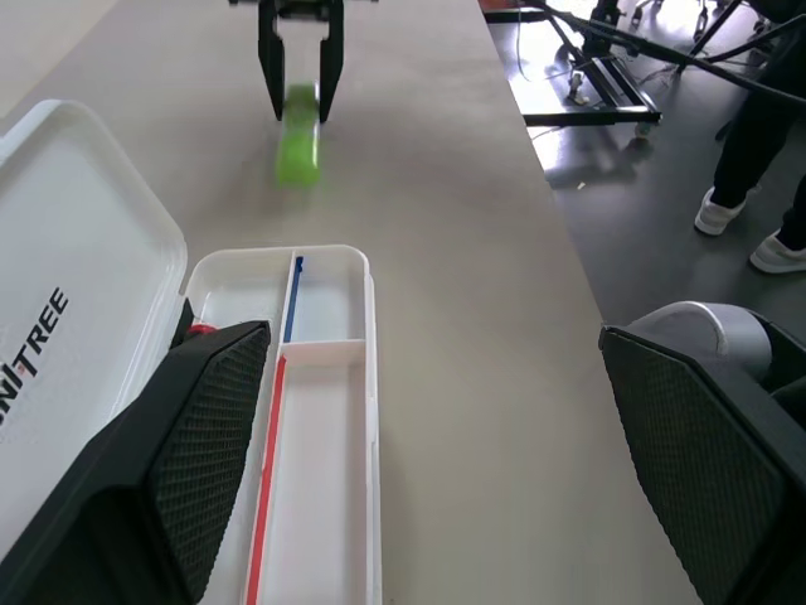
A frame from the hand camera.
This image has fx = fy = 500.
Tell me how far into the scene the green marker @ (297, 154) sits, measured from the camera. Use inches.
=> 11.6 inches
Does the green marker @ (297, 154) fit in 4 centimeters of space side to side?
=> Yes
